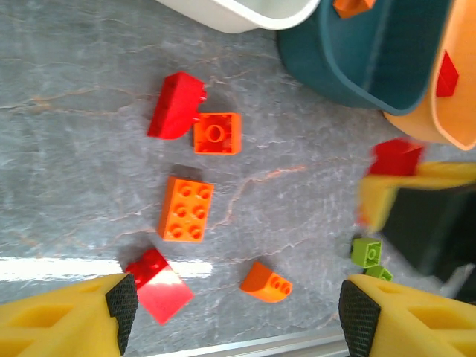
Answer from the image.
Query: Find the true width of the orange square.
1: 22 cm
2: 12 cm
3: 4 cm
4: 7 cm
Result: 3: 4 cm
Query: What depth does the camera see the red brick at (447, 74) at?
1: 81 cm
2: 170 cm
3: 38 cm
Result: 3: 38 cm
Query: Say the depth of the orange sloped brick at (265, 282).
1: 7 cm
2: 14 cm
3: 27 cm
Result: 3: 27 cm
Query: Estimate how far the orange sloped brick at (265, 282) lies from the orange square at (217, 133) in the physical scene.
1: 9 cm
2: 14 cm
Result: 2: 14 cm
